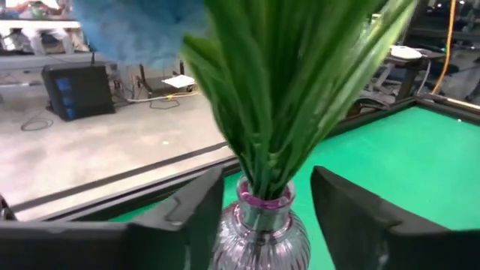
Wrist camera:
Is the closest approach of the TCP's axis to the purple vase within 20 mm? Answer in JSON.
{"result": false}
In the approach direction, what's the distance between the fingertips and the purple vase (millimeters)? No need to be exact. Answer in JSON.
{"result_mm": 5}
